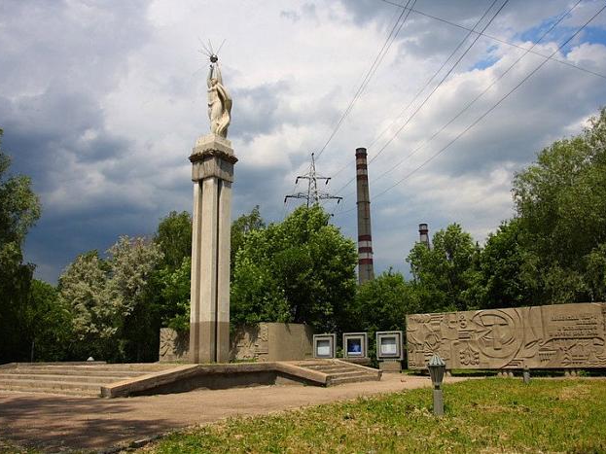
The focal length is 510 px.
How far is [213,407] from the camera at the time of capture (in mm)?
10609

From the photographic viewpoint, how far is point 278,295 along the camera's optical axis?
2733 cm

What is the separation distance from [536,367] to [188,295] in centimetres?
1764

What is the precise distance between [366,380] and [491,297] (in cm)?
1429

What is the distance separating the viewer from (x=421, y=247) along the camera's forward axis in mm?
36242

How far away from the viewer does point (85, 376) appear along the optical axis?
15.0 m

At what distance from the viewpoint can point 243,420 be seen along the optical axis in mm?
8537

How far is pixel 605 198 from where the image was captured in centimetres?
1958

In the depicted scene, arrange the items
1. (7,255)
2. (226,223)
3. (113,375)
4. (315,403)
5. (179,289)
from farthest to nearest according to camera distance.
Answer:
(179,289)
(7,255)
(226,223)
(113,375)
(315,403)

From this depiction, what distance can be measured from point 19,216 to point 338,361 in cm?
1662

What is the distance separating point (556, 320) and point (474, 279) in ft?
40.9

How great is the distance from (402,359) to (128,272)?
18.9 meters

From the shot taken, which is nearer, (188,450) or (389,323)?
(188,450)

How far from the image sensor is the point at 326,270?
1139 inches

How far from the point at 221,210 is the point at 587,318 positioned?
13741 millimetres

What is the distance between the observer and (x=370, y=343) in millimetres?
31266

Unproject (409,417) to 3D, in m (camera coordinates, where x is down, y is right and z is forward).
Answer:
(3.29, 1.83, 8.75)

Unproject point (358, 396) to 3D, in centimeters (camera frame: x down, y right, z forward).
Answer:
(417, 137, 1253)

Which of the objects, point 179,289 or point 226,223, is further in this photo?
point 179,289

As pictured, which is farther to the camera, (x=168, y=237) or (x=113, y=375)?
(x=168, y=237)

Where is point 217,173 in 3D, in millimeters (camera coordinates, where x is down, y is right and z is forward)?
(-1959, -3136, 18755)

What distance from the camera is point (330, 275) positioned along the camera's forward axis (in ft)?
94.9

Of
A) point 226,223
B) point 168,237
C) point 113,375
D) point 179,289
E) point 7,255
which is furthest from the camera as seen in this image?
point 168,237
